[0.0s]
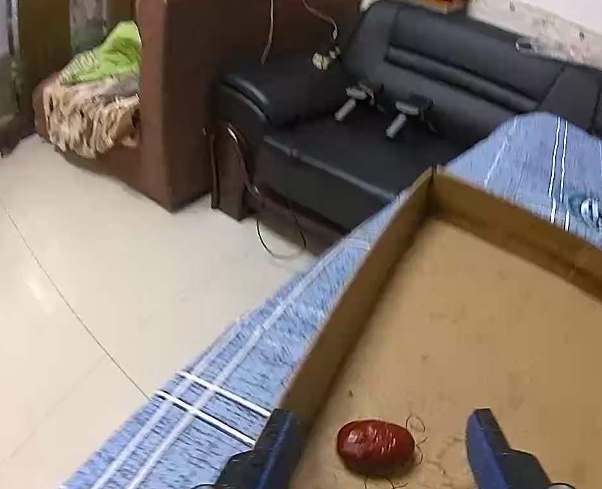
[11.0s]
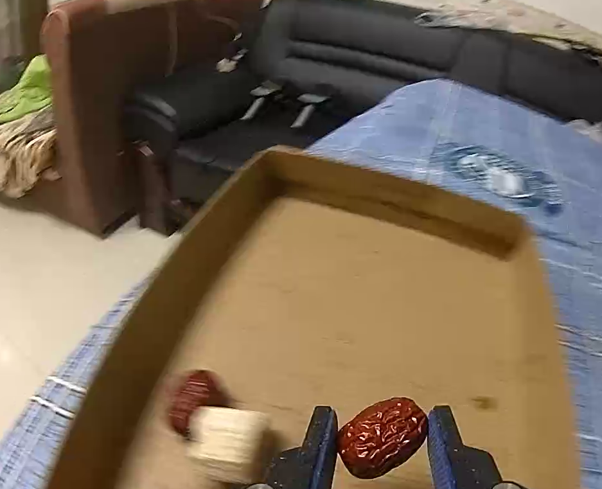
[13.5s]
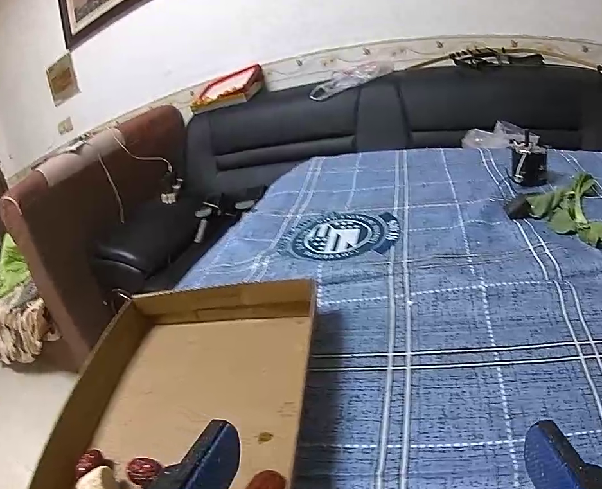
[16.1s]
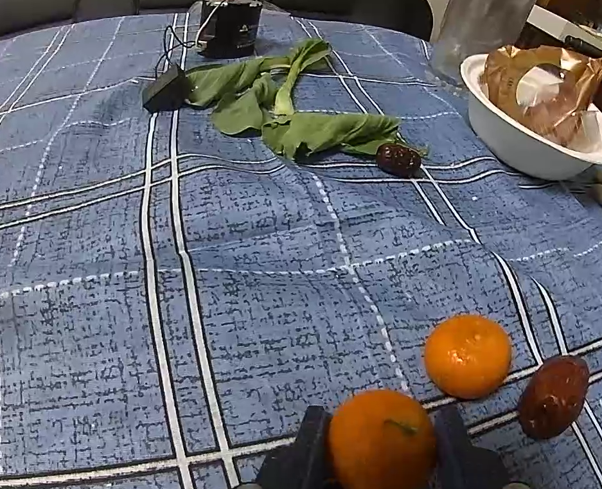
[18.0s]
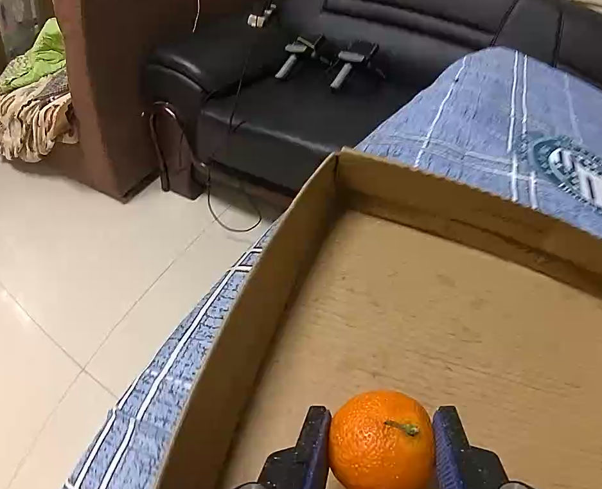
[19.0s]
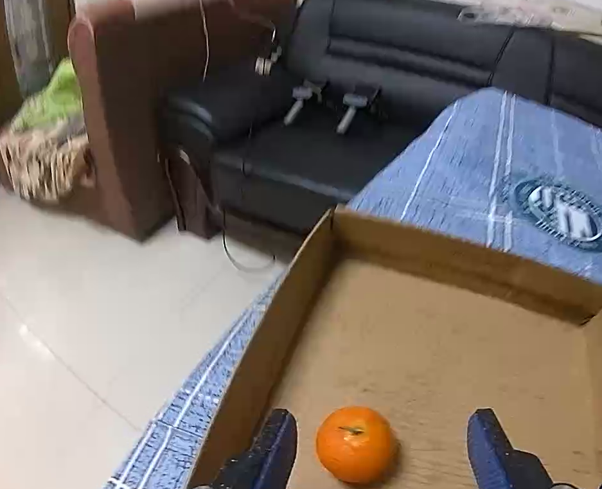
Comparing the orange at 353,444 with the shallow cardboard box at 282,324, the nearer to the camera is the orange.
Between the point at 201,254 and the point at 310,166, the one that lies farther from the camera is the point at 201,254.
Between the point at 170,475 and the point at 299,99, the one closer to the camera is the point at 170,475.
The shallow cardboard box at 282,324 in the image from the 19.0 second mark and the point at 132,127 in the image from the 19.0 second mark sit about 127 cm from each other.
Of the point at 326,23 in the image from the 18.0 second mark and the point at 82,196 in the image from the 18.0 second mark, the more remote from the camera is the point at 82,196 in the image from the 18.0 second mark.
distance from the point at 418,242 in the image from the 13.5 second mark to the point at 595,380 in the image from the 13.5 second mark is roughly 26 cm
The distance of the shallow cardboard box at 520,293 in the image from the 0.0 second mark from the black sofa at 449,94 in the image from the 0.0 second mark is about 124 cm.
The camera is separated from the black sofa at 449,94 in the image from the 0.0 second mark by 127 cm.
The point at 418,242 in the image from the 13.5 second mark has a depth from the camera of 44 cm.
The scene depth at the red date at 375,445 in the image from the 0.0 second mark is 14 cm.
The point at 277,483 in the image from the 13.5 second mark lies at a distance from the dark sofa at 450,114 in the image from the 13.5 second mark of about 133 cm.
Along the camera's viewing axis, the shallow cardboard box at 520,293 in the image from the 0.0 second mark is 23 cm out.
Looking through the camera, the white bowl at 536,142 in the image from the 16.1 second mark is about 23 cm away.
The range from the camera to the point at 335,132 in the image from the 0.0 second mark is 124 cm.
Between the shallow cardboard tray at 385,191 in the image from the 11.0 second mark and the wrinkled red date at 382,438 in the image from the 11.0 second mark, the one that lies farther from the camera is the shallow cardboard tray.
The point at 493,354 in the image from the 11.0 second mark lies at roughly 20 cm from the camera.
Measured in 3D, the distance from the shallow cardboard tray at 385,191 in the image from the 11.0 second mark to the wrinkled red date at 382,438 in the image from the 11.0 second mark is 20 cm.
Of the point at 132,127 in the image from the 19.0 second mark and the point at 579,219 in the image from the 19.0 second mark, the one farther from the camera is the point at 132,127 in the image from the 19.0 second mark.
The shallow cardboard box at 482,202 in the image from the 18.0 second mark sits 20 cm from the camera.
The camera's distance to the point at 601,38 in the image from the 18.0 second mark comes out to 84 cm.
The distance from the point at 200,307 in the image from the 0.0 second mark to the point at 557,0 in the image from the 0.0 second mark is 173 cm.
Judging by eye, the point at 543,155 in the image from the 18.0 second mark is 31 cm from the camera.
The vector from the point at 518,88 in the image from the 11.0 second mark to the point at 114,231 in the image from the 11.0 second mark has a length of 160 cm.
